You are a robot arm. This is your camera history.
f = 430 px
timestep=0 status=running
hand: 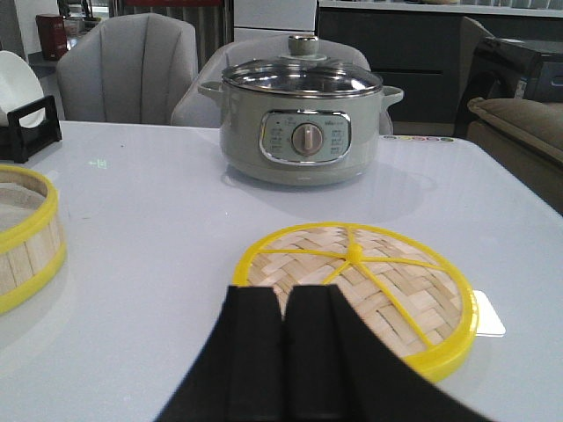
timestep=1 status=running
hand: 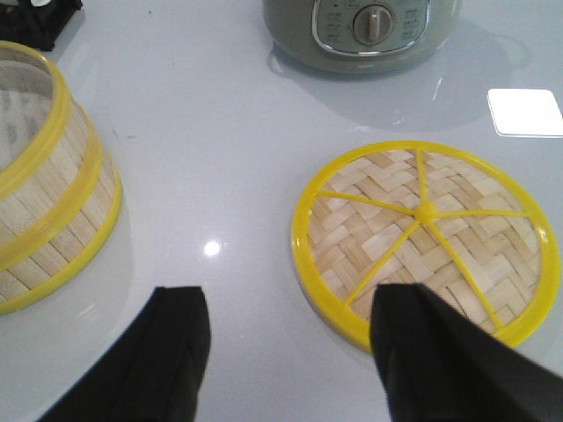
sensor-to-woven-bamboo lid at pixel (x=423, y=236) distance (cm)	34.9
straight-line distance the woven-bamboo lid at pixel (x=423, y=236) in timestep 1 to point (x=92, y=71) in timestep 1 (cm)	46.7
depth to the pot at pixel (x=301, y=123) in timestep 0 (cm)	55.0
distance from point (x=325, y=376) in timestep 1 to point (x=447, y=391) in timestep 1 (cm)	26.6
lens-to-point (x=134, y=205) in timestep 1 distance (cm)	43.2
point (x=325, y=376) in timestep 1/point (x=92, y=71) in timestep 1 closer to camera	point (x=325, y=376) in timestep 1
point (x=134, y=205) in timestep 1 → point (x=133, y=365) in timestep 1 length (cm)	37.1
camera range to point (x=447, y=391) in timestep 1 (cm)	7.6
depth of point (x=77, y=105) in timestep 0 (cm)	149.4
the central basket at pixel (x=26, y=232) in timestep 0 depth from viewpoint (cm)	37.5
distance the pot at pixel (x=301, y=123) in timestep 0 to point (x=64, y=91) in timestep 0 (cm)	121.7
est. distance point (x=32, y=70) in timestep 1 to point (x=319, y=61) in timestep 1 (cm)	29.5
